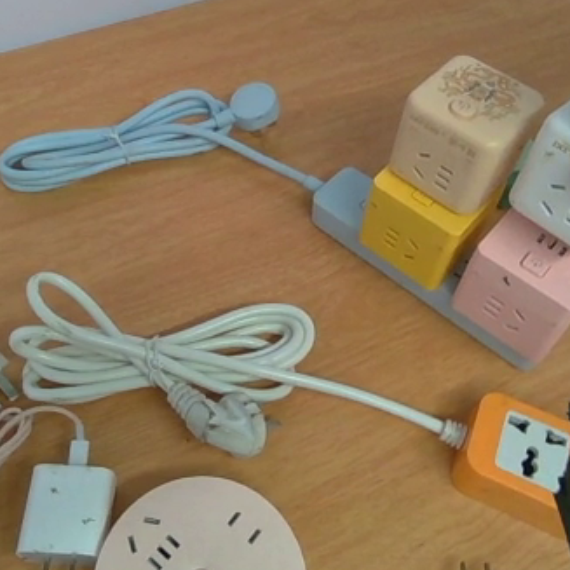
Quick one: in the image, is the plug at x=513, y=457 right of the white adapter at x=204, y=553 or left of it?
right
what vertical direction in the picture gets the gripper away from the white adapter, down or up?
up
in the picture, is the white adapter down or up relative to the plug?
down
Assess: does a 7.6 cm forward motion of the gripper take the fingertips past the plug?
No.
